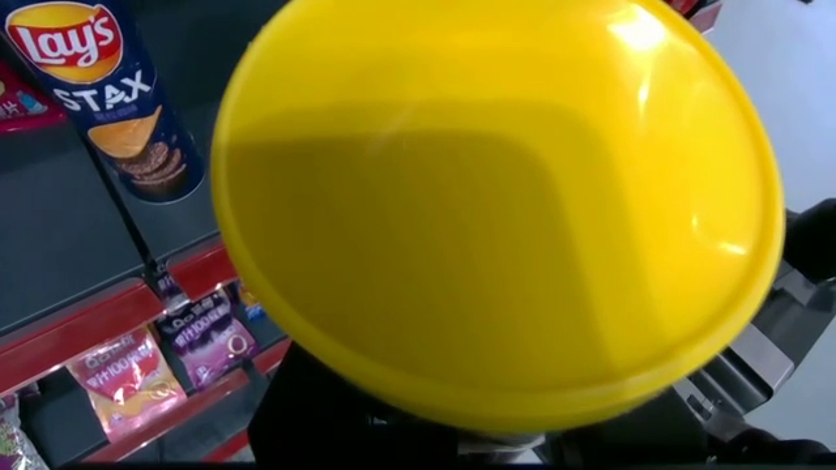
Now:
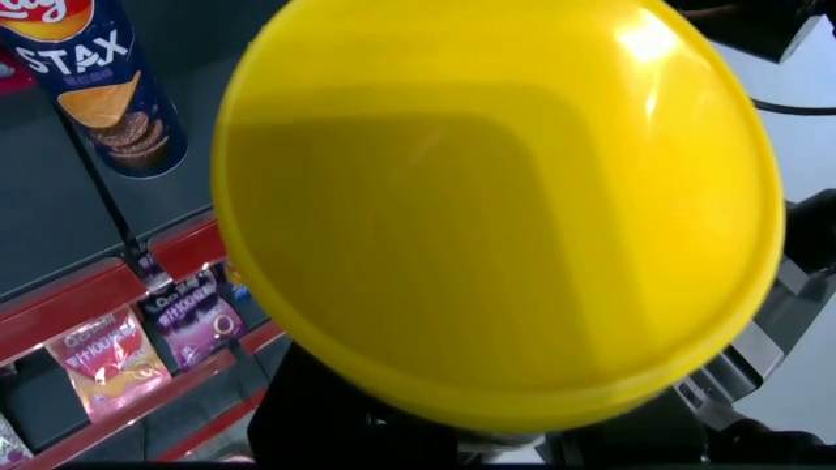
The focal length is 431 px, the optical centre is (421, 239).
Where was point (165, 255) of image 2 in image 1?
[182, 274]
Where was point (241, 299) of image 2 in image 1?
[254, 319]
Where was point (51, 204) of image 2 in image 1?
[78, 229]
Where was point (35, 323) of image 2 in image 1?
[58, 342]
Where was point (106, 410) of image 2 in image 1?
[124, 430]
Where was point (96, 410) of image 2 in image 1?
[114, 430]
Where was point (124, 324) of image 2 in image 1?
[142, 345]
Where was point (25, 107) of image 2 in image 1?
[56, 141]
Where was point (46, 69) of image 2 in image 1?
[78, 107]
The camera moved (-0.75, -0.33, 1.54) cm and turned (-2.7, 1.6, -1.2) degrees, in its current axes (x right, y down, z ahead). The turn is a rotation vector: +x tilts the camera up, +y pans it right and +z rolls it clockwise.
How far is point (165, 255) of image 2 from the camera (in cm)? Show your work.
In image 1: (182, 274)
Lens distortion: small
Without the rotation = (182, 274) rotated by (2.7, -1.6, 1.2) degrees = (166, 249)
Shift in y = 249 - 255 = -6 px, too small to triangulate
Depth ~ 33.0 cm
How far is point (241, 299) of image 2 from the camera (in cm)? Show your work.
In image 1: (254, 319)
Lens distortion: small
Without the rotation = (254, 319) rotated by (2.7, -1.6, 1.2) degrees = (240, 295)
Shift in y = 295 - 299 = -4 px, too small to triangulate
Depth ~ 71.0 cm
